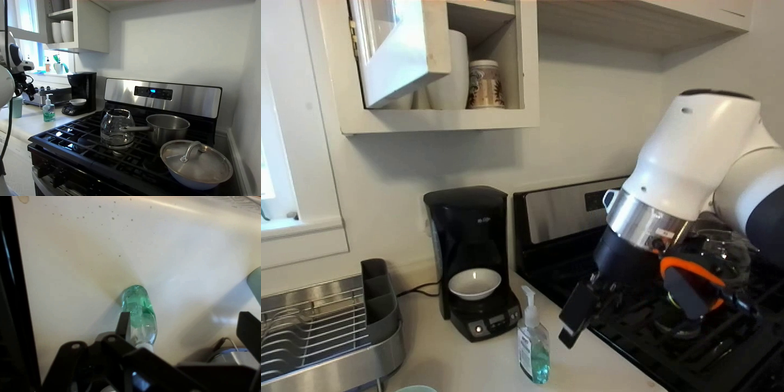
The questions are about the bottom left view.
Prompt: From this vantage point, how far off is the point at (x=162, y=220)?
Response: Looks like 28.1 centimeters.

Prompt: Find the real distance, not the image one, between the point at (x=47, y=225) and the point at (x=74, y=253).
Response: About 5.1 centimeters apart.

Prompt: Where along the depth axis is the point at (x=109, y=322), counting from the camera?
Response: Looks like 40.9 centimeters.

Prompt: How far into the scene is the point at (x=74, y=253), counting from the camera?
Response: 30.3 centimeters or so.

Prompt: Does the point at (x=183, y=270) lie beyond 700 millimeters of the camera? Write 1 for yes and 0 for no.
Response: 0

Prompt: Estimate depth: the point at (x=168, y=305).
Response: It's about 39.4 centimeters away.

